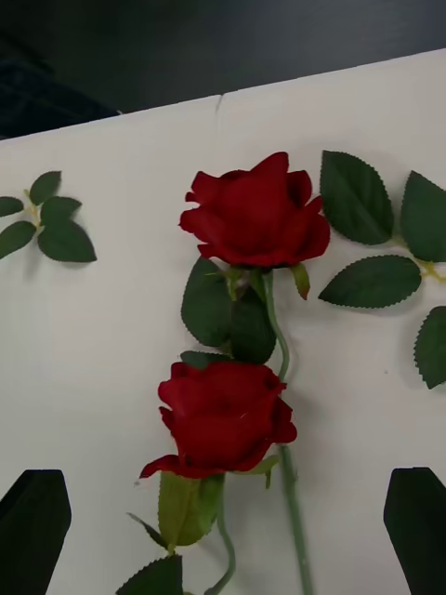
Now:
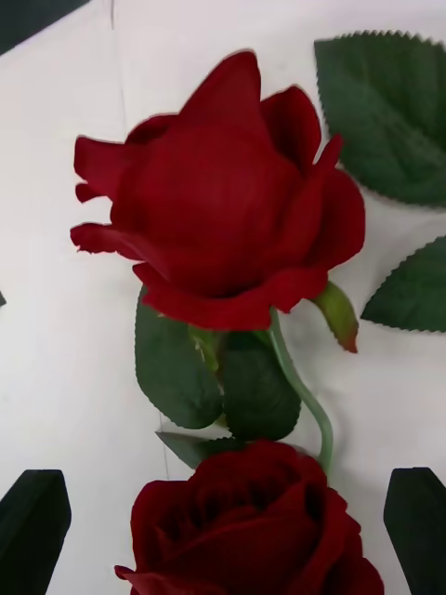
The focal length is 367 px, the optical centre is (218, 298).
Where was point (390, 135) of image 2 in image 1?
[349, 204]
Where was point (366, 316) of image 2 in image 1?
[321, 297]
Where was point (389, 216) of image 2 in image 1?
[342, 245]
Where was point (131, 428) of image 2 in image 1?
[163, 353]
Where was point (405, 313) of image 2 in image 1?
[340, 296]
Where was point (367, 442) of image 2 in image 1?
[308, 371]
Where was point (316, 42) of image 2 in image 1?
[324, 151]
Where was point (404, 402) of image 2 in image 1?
[332, 348]
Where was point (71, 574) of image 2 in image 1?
[86, 460]
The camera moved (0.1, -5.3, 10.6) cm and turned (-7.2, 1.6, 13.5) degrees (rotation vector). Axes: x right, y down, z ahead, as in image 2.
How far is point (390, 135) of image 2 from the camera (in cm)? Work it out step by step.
In image 1: (349, 204)
Lens distortion: small
Corrected for the turn = (349, 204) rotated by (7.2, -1.6, -13.5) degrees = (311, 126)
Disparity in x = 311 - 390 = -79 px
Pixels from centre = 311 - 218 = 93 px
Depth = (focal length * move right - pixels from centre * move ahead) / disparity = (367 * 0.1 - 93 * 10.6) / (-79) = (36.7 - 985.8) / (-79) = -949.1 / (-79) = 12.0 cm
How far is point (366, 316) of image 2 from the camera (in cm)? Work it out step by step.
In image 1: (321, 297)
Lens distortion: small
Corrected for the turn = (321, 297) rotated by (7.2, -1.6, -13.5) degrees = (303, 228)
Disparity in y = 228 - 316 = -88 px
Pixels from centre = 228 - 298 = -70 px
Depth = (focal length * move down - pixels from centre * move ahead) / disparity = (367 * (-5.3) - (-70) * 10.6) / (-88) = (-1945.1 - (-742)) / (-88) = -1203.1 / (-88) = 13.7 cm
